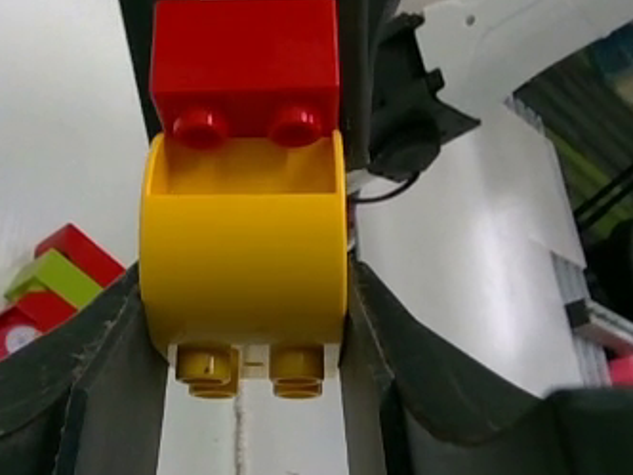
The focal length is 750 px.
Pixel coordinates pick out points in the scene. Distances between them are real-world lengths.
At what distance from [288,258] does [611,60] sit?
4.608 metres

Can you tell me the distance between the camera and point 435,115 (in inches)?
18.09

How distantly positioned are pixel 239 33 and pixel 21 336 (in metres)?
0.257

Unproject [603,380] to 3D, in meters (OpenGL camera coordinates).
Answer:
(0.334, -0.166, -0.897)

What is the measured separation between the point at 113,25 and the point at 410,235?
326 millimetres

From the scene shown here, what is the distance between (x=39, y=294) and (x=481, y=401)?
311 mm

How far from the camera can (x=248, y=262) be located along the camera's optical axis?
0.382ft

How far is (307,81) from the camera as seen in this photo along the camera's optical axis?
4.78 inches

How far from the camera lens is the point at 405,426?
2.89 inches

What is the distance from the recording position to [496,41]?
42.7cm

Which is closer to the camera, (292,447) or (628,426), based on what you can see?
(628,426)

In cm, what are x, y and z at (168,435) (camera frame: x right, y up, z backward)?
(-8.2, -10.8, -41.5)

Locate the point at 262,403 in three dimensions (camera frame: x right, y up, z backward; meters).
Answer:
(-0.034, -0.103, -0.472)

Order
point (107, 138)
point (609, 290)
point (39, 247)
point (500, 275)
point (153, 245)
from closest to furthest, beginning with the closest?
point (153, 245), point (39, 247), point (107, 138), point (500, 275), point (609, 290)

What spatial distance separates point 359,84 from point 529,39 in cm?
30.7

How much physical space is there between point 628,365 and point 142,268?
0.919m

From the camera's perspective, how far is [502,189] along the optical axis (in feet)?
2.929

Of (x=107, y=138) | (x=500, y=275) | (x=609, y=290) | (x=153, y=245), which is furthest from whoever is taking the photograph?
(x=609, y=290)

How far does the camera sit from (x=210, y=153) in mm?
129

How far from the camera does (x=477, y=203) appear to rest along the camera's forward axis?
826mm

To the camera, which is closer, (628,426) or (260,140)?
(628,426)

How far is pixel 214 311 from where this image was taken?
0.119m

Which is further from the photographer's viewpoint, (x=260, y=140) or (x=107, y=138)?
(x=107, y=138)
